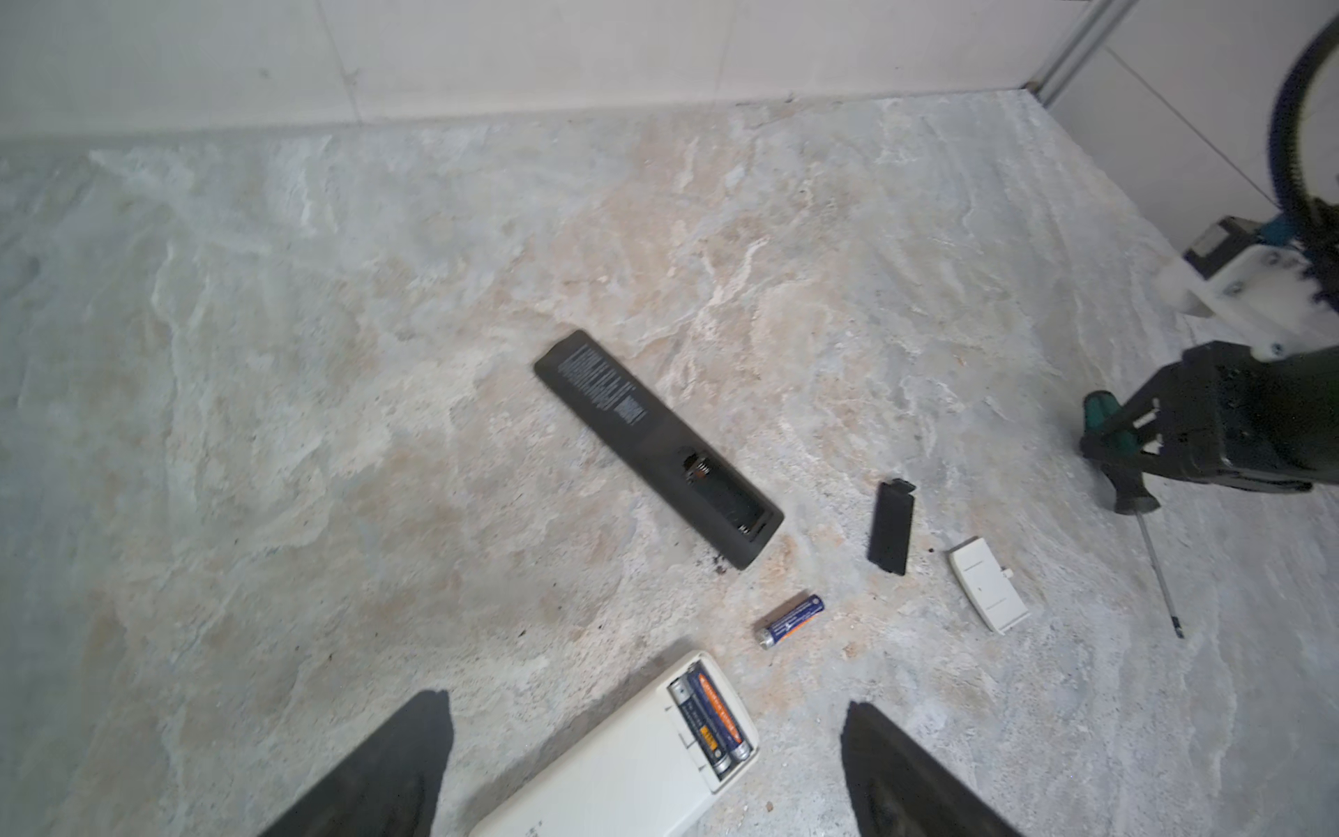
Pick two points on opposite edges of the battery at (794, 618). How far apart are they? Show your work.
True size ≈ 4.3 cm
Endpoints: (759, 641), (822, 601)
Size in pixels = √((822 − 759)² + (641 − 601)²) = 75 px
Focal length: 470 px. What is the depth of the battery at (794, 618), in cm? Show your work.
Distance from the camera = focal length × true size / size in pixels = 470 × 4.3 / 75 = 26.9 cm
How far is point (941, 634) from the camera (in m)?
0.281
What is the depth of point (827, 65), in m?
0.499
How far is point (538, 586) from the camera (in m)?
0.255
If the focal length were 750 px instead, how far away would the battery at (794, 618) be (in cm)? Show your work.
Distance from the camera = focal length × true size / size in pixels = 750 × 4.3 / 75 = 43.0 cm
